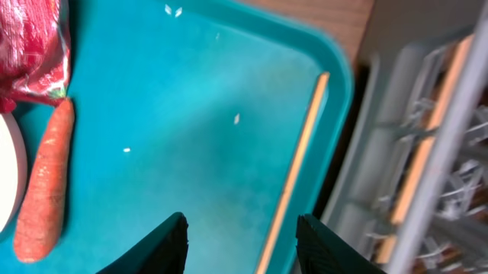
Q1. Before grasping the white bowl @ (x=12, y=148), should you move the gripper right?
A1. no

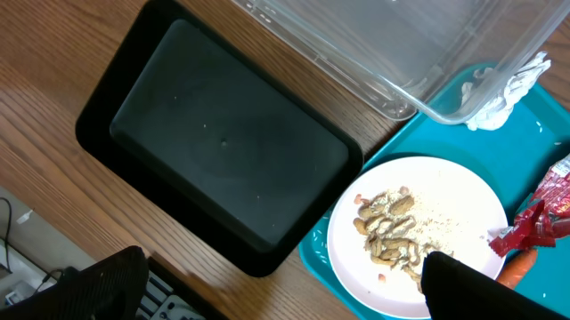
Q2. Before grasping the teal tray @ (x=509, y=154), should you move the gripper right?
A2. yes

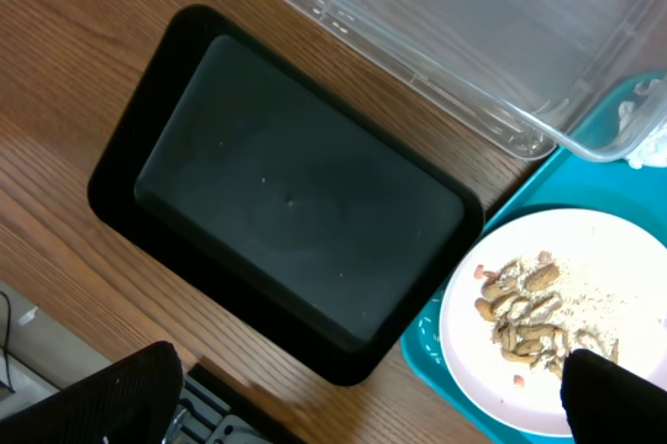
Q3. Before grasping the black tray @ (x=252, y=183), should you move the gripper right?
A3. no

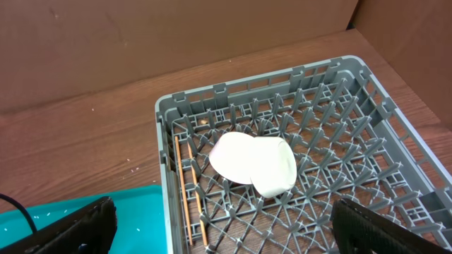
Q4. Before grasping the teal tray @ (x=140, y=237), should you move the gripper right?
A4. no

